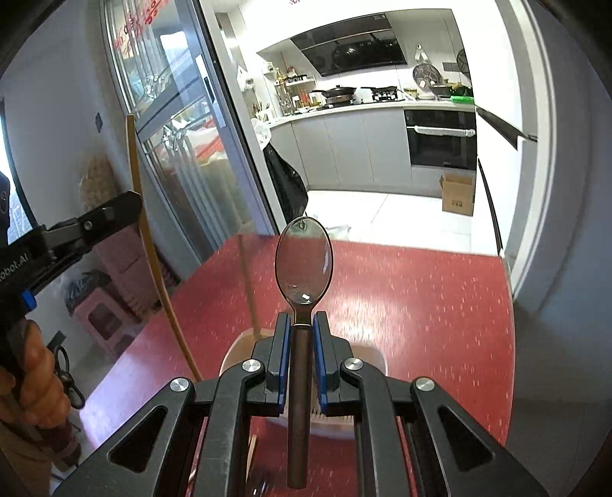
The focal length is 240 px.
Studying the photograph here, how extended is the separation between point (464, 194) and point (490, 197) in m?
0.879

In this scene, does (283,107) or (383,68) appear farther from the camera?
(283,107)

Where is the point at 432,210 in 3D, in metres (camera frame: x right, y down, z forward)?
(0.992, -0.382, 1.536)

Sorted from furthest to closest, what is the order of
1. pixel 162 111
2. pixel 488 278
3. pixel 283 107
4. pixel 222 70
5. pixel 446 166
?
pixel 283 107, pixel 446 166, pixel 162 111, pixel 222 70, pixel 488 278

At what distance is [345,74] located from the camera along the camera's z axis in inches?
67.73

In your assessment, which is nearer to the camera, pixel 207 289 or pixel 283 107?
pixel 207 289

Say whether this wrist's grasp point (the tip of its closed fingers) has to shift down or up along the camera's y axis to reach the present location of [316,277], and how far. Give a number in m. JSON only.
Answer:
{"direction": "up", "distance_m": 0.028}

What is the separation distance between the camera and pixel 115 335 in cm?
116.9

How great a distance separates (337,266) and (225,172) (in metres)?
0.554

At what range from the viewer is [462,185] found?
1268mm

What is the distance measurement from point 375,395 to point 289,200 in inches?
38.20

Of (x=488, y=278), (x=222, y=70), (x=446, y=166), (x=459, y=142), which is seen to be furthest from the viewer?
(x=446, y=166)

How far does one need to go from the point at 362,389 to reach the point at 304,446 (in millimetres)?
44

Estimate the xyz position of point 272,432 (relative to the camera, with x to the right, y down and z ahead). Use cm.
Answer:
(-3.8, 23.5, 26.0)

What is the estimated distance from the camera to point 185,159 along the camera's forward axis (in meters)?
0.716

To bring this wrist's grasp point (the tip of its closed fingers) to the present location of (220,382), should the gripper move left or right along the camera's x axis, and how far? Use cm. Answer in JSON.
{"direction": "left", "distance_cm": 2.8}

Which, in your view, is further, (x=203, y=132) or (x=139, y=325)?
(x=139, y=325)

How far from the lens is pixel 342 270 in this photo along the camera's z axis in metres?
0.485

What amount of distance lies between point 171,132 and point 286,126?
61.51 inches

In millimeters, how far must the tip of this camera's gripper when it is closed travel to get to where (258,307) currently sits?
349

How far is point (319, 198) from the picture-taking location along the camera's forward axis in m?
2.161

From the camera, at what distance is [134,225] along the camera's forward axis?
1.228 m

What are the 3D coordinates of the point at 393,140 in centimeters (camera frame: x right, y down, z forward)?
(72.4, -93.3, 154.1)

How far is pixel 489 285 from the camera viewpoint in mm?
332

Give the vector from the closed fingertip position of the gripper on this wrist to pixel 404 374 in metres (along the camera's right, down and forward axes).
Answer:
(0.146, 0.121, 0.150)

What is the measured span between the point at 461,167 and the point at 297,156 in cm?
149.7

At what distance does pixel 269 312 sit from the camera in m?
0.447
